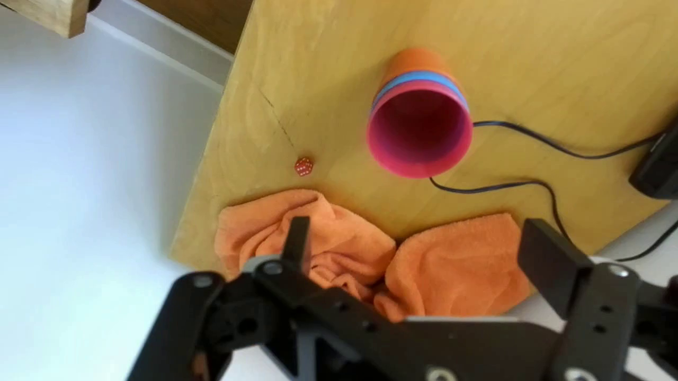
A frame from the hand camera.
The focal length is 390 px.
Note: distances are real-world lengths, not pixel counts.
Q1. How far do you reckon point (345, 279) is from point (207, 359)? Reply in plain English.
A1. Point (345, 279) and point (207, 359) are 16.6 inches apart.

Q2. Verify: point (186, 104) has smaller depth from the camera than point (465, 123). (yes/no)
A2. No

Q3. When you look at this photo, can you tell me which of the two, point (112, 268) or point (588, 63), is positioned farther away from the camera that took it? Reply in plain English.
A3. Ranking point (112, 268) and point (588, 63) by depth, the farther comes out as point (112, 268).

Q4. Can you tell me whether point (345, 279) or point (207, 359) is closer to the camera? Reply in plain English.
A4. The nearer to the camera, of point (345, 279) and point (207, 359), is point (207, 359).

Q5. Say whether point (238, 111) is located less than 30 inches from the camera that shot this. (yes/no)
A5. Yes

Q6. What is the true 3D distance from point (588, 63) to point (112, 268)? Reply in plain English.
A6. The distance from point (588, 63) to point (112, 268) is 27.1 inches.

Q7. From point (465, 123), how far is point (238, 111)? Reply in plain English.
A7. A string stretched from point (465, 123) to point (238, 111) would measure 9.9 inches.

